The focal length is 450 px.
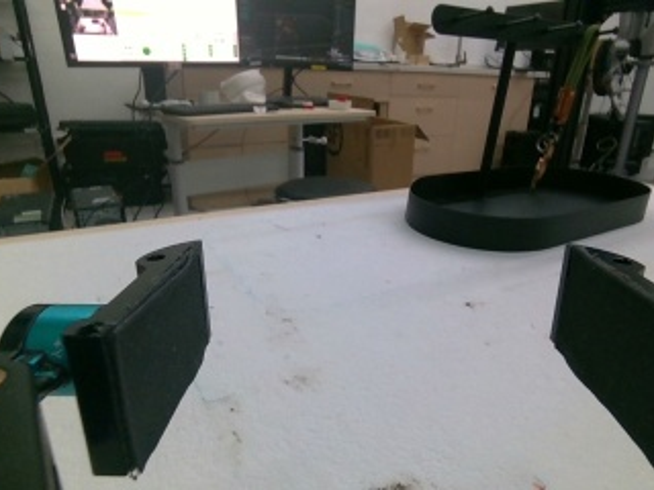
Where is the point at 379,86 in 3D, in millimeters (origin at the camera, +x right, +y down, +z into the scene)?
(295, -896, 2501)

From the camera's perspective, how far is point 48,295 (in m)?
0.292

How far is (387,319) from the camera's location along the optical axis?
0.268m

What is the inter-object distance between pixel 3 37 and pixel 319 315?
110.42 inches

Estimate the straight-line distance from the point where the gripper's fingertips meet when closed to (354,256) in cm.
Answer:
24.8

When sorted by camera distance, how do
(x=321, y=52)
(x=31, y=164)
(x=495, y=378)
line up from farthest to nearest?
(x=31, y=164)
(x=321, y=52)
(x=495, y=378)

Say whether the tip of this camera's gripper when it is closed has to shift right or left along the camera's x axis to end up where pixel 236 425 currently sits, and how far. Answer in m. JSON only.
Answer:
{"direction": "left", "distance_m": 0.050}

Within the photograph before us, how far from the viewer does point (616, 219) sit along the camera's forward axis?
422 millimetres

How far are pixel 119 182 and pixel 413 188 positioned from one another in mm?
2140

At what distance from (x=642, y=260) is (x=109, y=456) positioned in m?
0.419

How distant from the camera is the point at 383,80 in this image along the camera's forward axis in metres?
2.502

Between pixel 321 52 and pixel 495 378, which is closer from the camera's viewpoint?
pixel 495 378

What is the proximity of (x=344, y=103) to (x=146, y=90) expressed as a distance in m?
0.768

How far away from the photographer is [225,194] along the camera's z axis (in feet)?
6.708

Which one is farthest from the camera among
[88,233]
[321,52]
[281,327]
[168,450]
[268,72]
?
[268,72]

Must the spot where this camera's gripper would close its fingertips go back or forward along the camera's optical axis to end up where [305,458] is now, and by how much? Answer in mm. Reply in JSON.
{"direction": "forward", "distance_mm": 58}

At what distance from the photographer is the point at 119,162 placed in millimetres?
2211

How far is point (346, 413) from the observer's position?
194 mm

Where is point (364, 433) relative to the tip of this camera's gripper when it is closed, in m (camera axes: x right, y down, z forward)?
(0.003, 0.071, 0.070)

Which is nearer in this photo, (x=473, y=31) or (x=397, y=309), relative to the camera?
(x=397, y=309)

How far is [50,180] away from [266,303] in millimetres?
2421

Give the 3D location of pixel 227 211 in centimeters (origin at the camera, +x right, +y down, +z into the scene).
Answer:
(-10.4, -3.5, 46.8)

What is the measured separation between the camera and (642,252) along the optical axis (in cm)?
37.8

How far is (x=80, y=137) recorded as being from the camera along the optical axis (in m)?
2.158

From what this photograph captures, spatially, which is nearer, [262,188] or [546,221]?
[546,221]

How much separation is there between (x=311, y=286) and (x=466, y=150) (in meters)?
2.881

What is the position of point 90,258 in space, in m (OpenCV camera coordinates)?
(-0.184, 0.010, 0.349)
